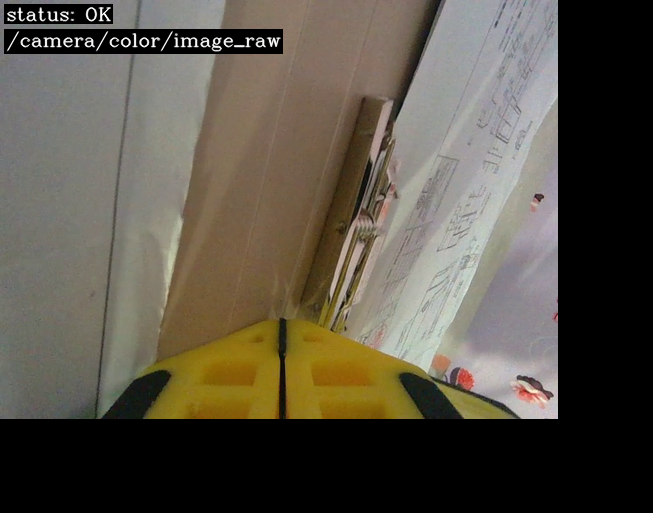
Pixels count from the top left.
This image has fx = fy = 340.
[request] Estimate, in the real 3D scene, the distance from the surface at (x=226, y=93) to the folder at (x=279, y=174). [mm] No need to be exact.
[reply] 22 millimetres.
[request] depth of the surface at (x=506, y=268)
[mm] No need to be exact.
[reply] 506 millimetres.
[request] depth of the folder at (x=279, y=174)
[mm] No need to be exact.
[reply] 69 millimetres.
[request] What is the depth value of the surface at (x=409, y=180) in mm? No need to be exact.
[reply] 112 millimetres.
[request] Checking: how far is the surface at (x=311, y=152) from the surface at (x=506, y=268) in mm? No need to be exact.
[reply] 555 millimetres.
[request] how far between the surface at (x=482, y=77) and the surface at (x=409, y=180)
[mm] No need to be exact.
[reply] 55 millimetres.
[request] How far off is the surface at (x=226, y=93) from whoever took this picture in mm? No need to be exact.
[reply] 52 millimetres.
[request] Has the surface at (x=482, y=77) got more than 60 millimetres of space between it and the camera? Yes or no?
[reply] Yes.
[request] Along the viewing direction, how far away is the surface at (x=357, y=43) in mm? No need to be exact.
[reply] 71 millimetres.
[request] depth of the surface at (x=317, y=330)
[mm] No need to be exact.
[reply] 81 millimetres.
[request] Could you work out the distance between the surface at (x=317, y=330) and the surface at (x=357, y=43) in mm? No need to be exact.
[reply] 64 millimetres.
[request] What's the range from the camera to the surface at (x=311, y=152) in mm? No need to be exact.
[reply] 74 millimetres.
